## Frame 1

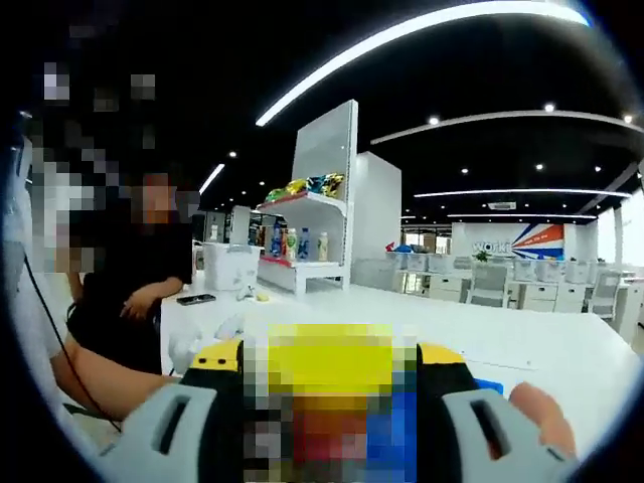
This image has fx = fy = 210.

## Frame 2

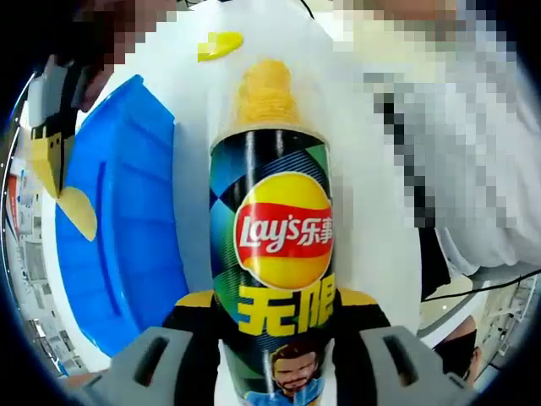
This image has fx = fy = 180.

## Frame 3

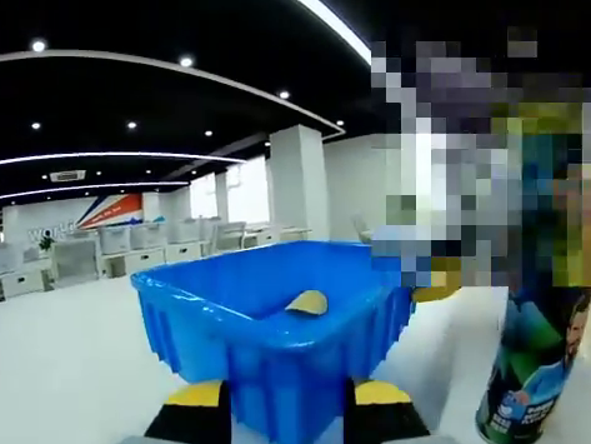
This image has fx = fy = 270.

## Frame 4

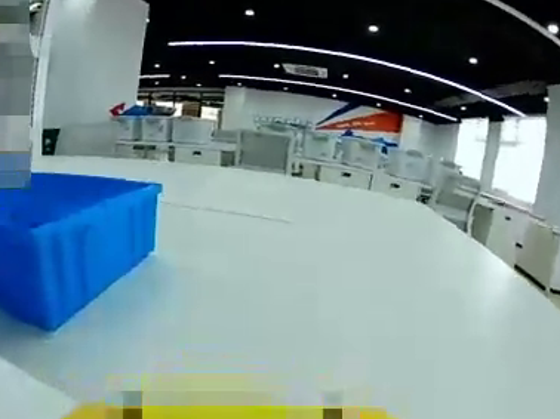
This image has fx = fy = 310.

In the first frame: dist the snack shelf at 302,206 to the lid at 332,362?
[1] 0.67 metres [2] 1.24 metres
2
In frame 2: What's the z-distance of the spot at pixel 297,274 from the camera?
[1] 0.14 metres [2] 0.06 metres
2
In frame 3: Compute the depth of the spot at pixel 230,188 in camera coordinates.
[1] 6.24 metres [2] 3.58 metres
1
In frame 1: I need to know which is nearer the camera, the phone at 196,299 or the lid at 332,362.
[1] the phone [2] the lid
2
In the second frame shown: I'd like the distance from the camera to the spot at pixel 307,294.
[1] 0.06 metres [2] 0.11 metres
1
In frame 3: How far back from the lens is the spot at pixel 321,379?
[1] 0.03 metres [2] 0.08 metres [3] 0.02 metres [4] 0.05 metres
2
